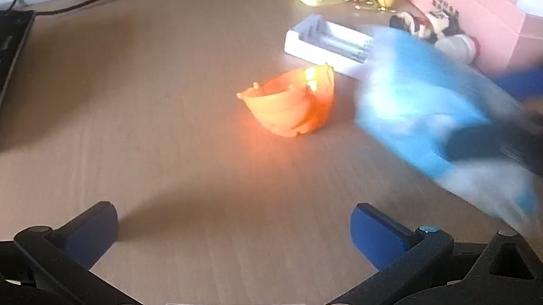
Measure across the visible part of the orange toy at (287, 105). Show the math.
Physical size ≈ 4.4 cm
Endpoints: (254, 117), (335, 90)
Size in the image = √((335 - 254)² + (117 - 90)²) = 85 px
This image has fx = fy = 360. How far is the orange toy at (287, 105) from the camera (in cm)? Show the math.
Distance from the camera = focal length · physical size / size in the image = 360 · 4.4 / 85 = 18.6 cm
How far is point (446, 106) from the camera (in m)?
0.135
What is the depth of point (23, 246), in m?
0.079
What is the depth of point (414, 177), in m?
0.168
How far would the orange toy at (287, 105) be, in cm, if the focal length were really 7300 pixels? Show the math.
Distance from the camera = focal length · physical size / size in the image = 7300 · 4.4 / 85 = 377.9 cm
